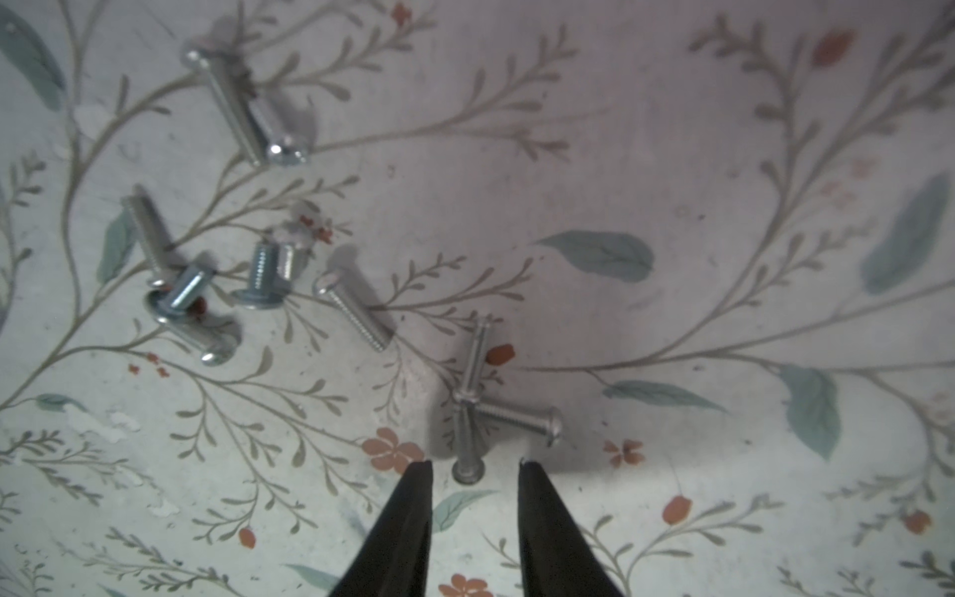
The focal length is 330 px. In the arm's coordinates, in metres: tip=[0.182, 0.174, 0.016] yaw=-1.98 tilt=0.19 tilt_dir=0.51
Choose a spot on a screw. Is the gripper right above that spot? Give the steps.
Screw: at (330, 287)
Spot straight below the gripper: (478, 461)
Offset right in the picture ≈ -0.036 m
Offset up in the picture ≈ 0.053 m
Picture right, in the arm's axes = (cos(yaw), sin(yaw)) = (cos(-1.98), sin(-1.98)) = (-0.398, -0.917)
Picture up, in the arm's axes = (-sin(yaw), cos(yaw)) = (0.917, -0.398)
Move = offset right · picture right + offset up · picture up = -0.036 · (-0.398, -0.917) + 0.053 · (0.917, -0.398) = (0.063, 0.012) m
Target = tip + move = (0.182, 0.174) + (0.063, 0.012) = (0.245, 0.186) m
Length of the move = √(0.063² + 0.012²) = 0.064 m
Lined up (within 0.02 m)? 0.064 ≥ 0.02, so no
